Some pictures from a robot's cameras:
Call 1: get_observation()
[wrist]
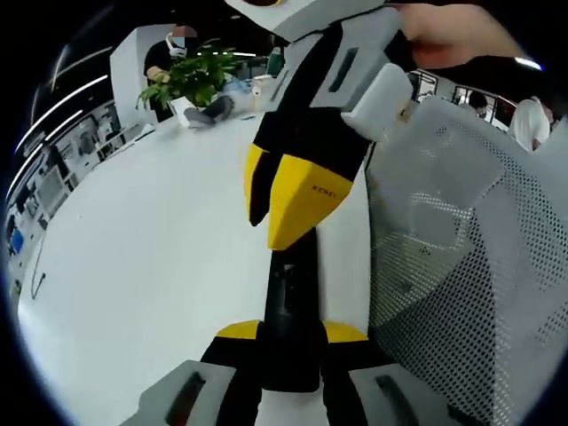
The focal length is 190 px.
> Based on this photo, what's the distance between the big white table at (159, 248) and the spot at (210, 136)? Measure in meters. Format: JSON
{"answer_m": 0.375}
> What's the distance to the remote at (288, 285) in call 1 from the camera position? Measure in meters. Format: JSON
{"answer_m": 0.128}
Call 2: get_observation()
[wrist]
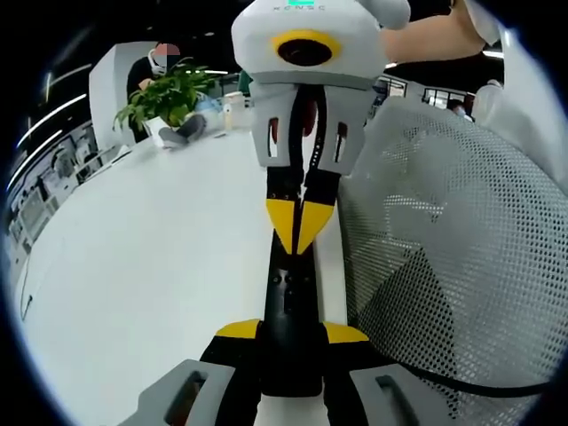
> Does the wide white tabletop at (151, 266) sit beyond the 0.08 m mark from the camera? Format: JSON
{"answer": true}
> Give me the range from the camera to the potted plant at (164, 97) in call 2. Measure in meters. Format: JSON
{"answer_m": 0.374}
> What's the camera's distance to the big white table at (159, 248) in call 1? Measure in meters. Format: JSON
{"answer_m": 0.175}
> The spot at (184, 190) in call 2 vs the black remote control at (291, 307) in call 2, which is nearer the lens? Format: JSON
{"answer": "black remote control at (291, 307) in call 2"}
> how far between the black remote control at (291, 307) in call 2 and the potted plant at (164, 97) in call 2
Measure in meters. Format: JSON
{"answer_m": 0.675}
